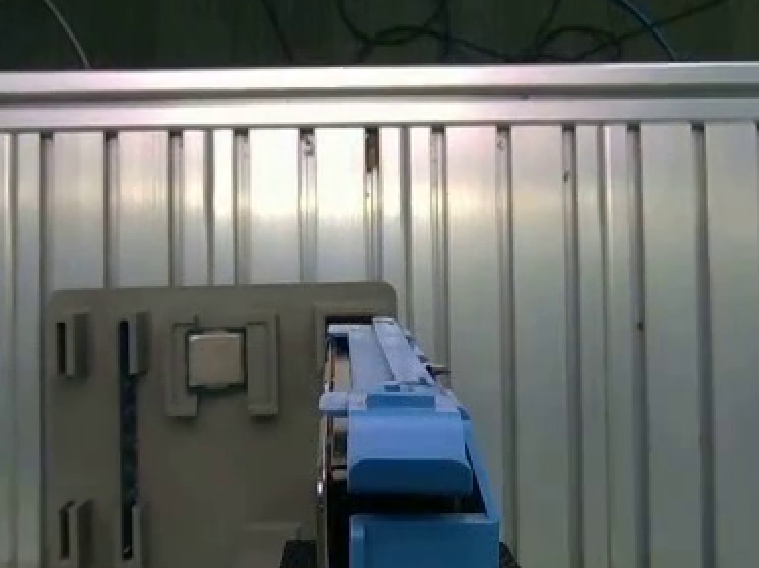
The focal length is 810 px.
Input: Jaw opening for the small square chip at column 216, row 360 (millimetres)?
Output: 33 mm
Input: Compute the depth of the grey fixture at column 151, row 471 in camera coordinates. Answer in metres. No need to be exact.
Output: 0.48 m
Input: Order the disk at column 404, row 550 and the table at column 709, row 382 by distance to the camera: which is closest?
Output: the disk
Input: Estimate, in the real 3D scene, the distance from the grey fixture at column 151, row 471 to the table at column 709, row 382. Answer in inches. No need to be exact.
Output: 13 in
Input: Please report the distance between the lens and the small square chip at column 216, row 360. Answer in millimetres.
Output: 469 mm
